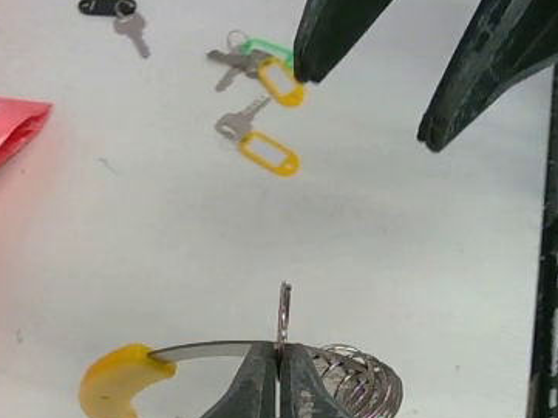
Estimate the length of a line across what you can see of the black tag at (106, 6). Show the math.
True span ≈ 5.0 cm
Edge pixels: (77, 5), (136, 8)
Apparent span = √((136 - 77)² + (8 - 5)²) = 59 px
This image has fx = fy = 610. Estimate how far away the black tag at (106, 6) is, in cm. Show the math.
Depth = focal length · true span / apparent span = 610 · 5.0 / 59 = 51.7 cm
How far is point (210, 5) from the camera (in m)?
0.509
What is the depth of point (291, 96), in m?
0.464
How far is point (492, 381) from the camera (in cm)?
36.4
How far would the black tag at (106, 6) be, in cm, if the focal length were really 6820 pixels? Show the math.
Depth = focal length · true span / apparent span = 6820 · 5.0 / 59 = 578.0 cm
